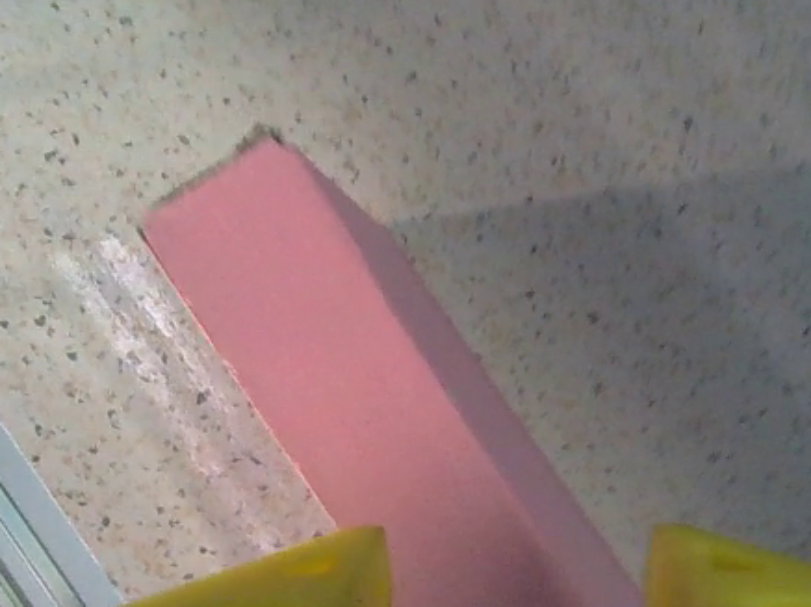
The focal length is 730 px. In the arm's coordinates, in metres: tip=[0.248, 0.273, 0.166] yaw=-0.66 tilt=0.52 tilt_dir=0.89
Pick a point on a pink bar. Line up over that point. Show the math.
Pink bar: at (373, 396)
Spot straight below the gripper: (514, 513)
Gap right in the picture ≈ -0.023 m
Gap up in the picture ≈ 0.019 m
Picture right, in the arm's axes = (cos(yaw), sin(yaw)) = (cos(-0.66), sin(-0.66)) = (0.790, -0.613)
Picture up, in the arm's axes = (-sin(yaw), cos(yaw)) = (0.613, 0.790)
Move = gap right · picture right + gap up · picture up = -0.023 · (0.790, -0.613) + 0.019 · (0.613, 0.790) = (-0.007, 0.029) m
New position = tip + move = (0.248, 0.273) + (-0.007, 0.029) = (0.241, 0.302) m
Length of the move = √((-0.007)² + 0.029²) = 0.030 m
Lined up before moving (within 0.02 m)? 0.030 ≥ 0.02, so no
